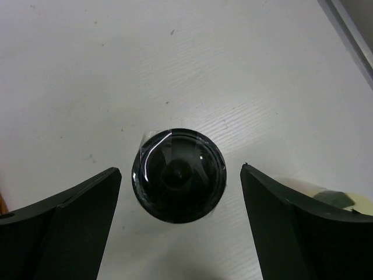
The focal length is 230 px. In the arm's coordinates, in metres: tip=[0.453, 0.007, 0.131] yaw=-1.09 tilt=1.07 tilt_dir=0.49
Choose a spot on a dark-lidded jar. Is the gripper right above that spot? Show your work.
Dark-lidded jar: at (178, 175)
Spot straight below the gripper: (179, 171)
Gap right in the image ~ 0.002 m
Gap up in the image ~ -0.005 m
Image right, in the arm's axes = (cos(yaw), sin(yaw)) = (cos(-1.09), sin(-1.09)) = (0.462, -0.887)
Image up, in the arm's axes = (-sin(yaw), cos(yaw)) = (0.887, 0.462)
Move = gap right * image right + gap up * image up = 0.002 * (0.462, -0.887) + (-0.005) * (0.887, 0.462) = (-0.004, -0.004) m
Goal = tip + move = (0.453, 0.007) + (-0.004, -0.004) = (0.449, 0.003) m
Distance to move = sqrt((-0.004)**2 + (-0.004)**2) = 0.006 m
Lined up (within 0.02 m)? 0.006 < 0.02, so yes
